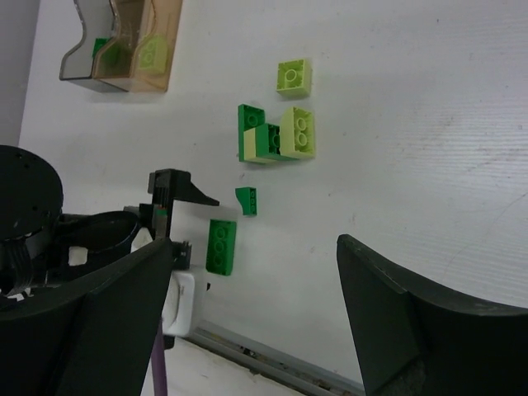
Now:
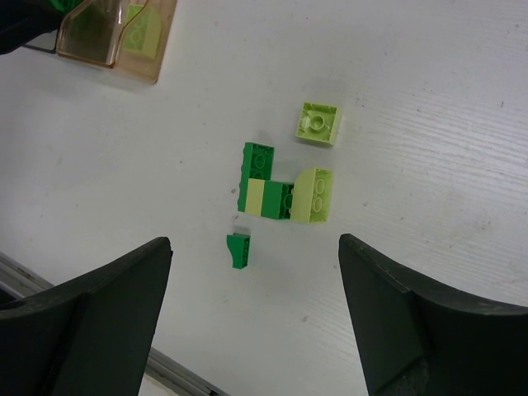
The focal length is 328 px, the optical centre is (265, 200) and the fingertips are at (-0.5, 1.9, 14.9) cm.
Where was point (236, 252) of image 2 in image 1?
[244, 201]
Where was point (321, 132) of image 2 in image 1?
[294, 81]
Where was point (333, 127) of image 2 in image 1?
[304, 75]
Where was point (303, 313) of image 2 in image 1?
[309, 244]
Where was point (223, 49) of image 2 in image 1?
[215, 50]
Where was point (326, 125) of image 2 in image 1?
[298, 75]
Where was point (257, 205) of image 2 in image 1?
[252, 149]
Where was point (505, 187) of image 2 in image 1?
[457, 85]
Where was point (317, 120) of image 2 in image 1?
[290, 73]
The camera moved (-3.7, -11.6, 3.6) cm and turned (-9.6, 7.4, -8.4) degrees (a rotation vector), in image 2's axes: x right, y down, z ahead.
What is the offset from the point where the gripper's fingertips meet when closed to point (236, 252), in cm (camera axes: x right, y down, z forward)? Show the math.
Match in image 1: (244, 201)
Lens distortion: small
Without the rotation = (244, 201) rotated by (9.6, -7.4, 8.4) degrees = (204, 139)
Shift in y = 139 - 252 = -113 px
Pixels from centre = 139 - 200 = -61 px
Depth = (focal length * move down - pixels from centre * move ahead) / shift = (328 * (-11.6) - (-61) * 3.6) / (-113) = (-3804.8 - (-219.6)) / (-113) = -3585.2 / (-113) = 31.7 cm
Right of the camera = (x - centre x) * depth / focal length = (236 - 265) * 31.7 / 328 = -2.8 cm
Down from the camera = (y - centre y) * depth / focal length = (252 - 200) * 31.7 / 328 = 5.0 cm
From the fingertips = (right, down, depth) - fingertips = (-2.8, 5.0, 31.7) - (-0.5, 1.9, 14.9) = (-2.3, 3.1, 16.8) cm
Between the fingers? no
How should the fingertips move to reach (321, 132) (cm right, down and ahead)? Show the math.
Match in image 1: (294, 81)
Lens distortion: small
Without the rotation = (294, 81) rotated by (9.6, -7.4, 8.4) degrees = (275, 18)
Shift in y = 18 - 132 = -114 px
Pixels from centre = 18 - 200 = -182 px
Depth = (focal length * move down - pixels from centre * move ahead) / shift = (328 * (-11.6) - (-182) * 3.6) / (-114) = (-3804.8 - (-655.2)) / (-114) = -3149.6 / (-114) = 27.6 cm
Right of the camera = (x - centre x) * depth / focal length = (321 - 265) * 27.6 / 328 = 4.7 cm
Down from the camera = (y - centre y) * depth / focal length = (132 - 200) * 27.6 / 328 = -5.7 cm
From the fingertips = (right, down, depth) - fingertips = (4.7, -5.7, 27.6) - (-0.5, 1.9, 14.9) = (5.2, -7.6, 12.7) cm
Between the fingers? no
